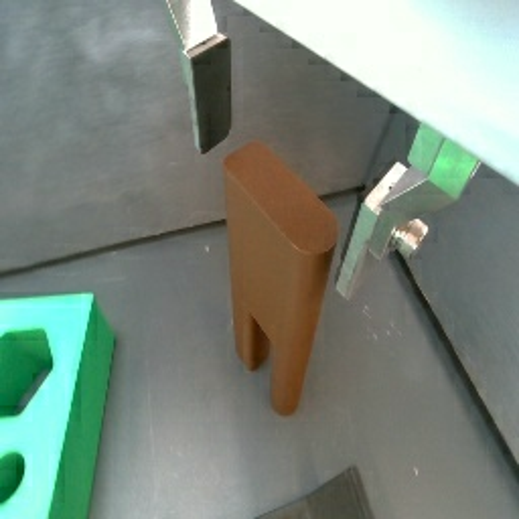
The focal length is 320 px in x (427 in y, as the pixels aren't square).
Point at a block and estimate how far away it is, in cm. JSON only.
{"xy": [282, 236], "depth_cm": 13.4}
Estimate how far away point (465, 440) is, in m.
0.238
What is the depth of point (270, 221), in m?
0.138
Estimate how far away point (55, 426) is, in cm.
19.3
